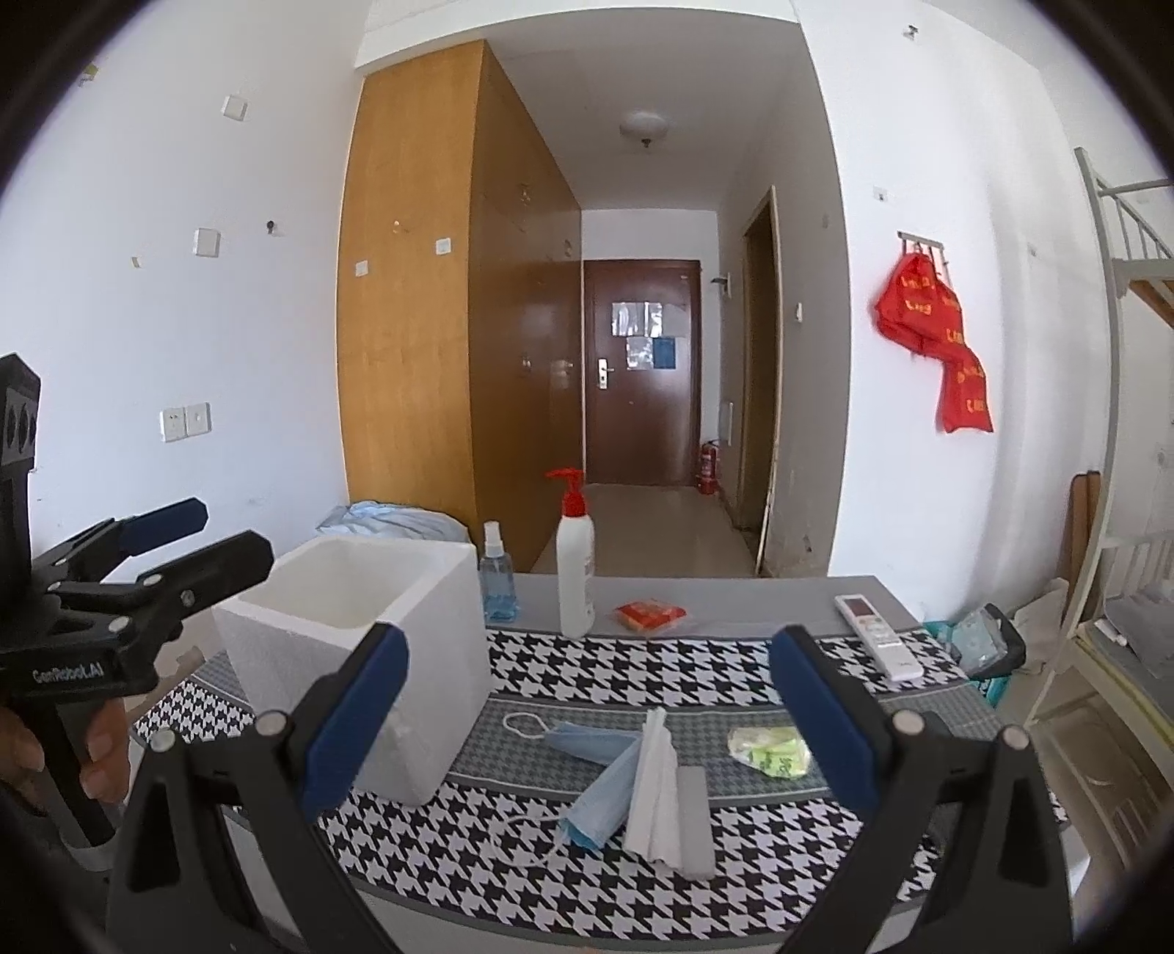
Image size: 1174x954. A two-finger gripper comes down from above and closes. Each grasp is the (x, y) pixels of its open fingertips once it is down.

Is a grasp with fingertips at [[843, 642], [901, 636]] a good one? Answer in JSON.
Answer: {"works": true}

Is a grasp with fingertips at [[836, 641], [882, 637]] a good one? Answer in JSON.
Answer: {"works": false, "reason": "finger_hits_object"}

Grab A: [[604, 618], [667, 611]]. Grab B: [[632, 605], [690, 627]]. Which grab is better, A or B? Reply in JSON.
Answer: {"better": "B", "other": "blocked"}

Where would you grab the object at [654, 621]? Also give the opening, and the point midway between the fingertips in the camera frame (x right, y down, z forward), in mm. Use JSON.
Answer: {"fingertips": [[619, 625], [688, 619]], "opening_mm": 88, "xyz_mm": [81, 150, 531]}

